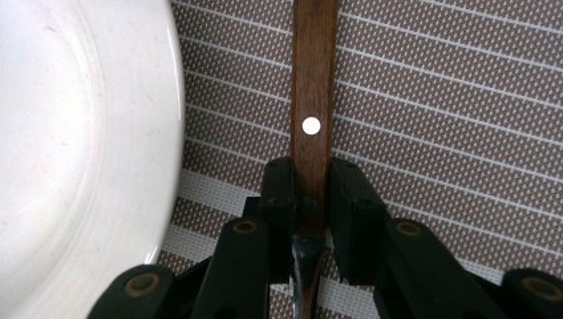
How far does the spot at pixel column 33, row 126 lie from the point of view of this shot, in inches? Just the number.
4.6
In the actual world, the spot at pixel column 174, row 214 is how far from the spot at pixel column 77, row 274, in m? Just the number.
0.037
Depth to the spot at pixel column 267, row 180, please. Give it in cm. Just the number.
8.0
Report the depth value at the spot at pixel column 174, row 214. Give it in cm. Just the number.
11.8
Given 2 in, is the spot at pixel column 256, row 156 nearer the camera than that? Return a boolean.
false
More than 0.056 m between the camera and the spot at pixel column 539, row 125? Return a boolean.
true
